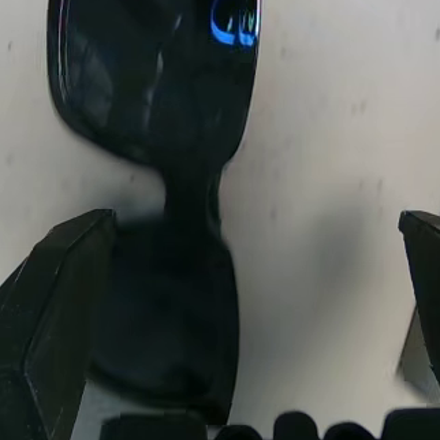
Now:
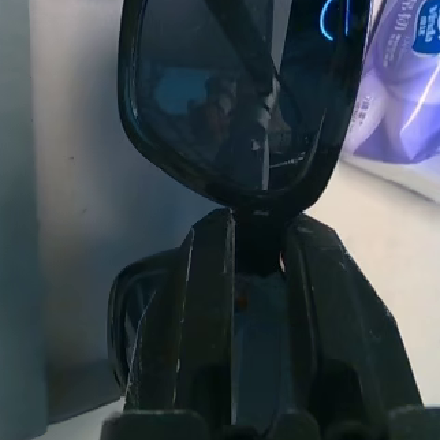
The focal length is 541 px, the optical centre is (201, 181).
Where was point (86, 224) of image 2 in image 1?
out of view
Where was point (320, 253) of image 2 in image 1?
on the gripper
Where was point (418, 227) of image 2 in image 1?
out of view
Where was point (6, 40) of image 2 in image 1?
out of view
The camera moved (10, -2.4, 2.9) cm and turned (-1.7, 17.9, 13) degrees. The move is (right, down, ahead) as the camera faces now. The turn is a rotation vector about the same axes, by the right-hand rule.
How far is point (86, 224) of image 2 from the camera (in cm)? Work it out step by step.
In image 1: out of view, so can't triangulate
Depth: about 19.1 cm
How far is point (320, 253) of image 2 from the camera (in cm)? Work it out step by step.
In image 1: it moves with the camera, so can't triangulate
Depth: about 10.4 cm
